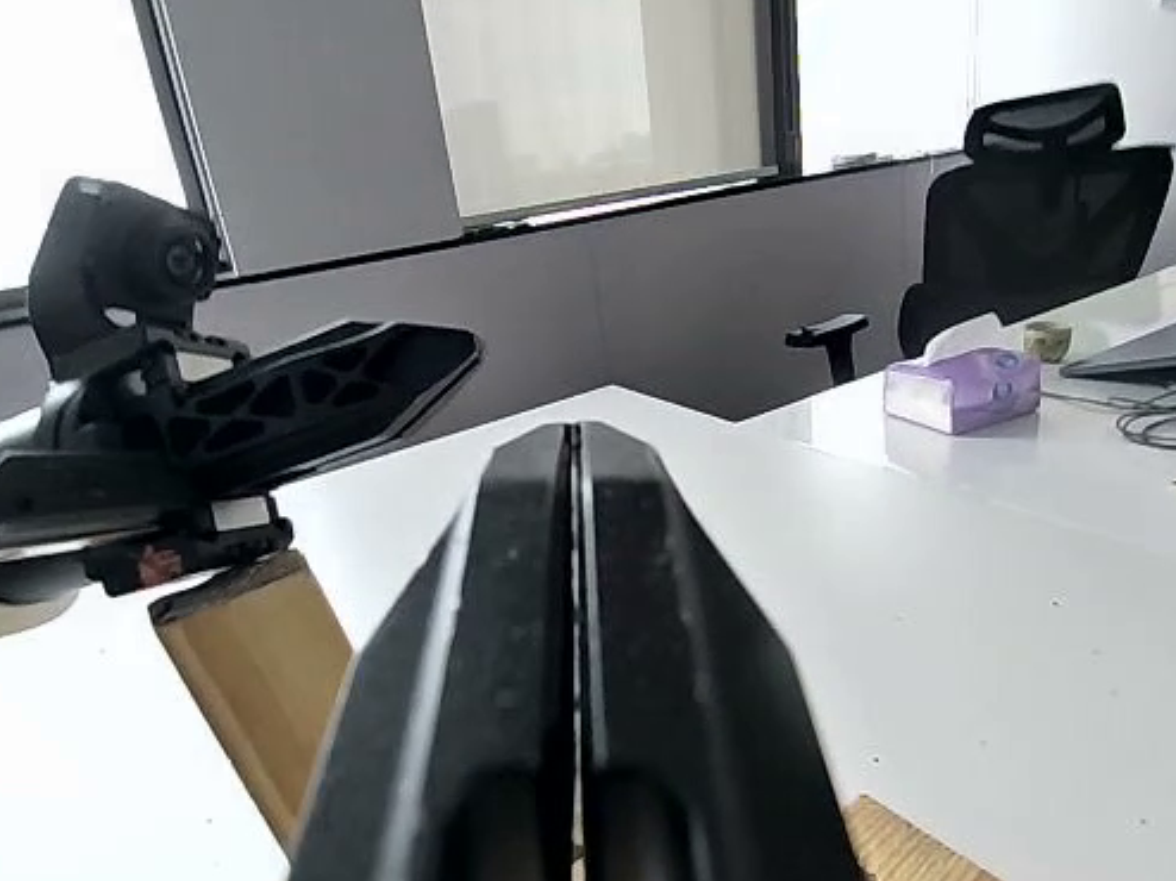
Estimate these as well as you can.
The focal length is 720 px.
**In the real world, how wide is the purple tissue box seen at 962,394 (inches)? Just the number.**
3

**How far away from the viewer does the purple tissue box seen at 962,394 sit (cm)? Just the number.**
72

